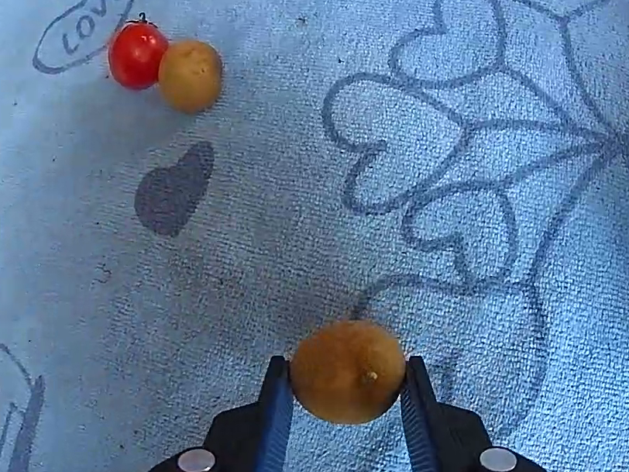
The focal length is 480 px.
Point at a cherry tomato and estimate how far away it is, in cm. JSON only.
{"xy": [135, 54], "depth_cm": 16.2}
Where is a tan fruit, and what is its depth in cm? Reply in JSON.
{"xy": [345, 369], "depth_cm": 10.6}
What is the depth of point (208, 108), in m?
0.169
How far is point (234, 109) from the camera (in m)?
0.166
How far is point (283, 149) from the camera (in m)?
0.158
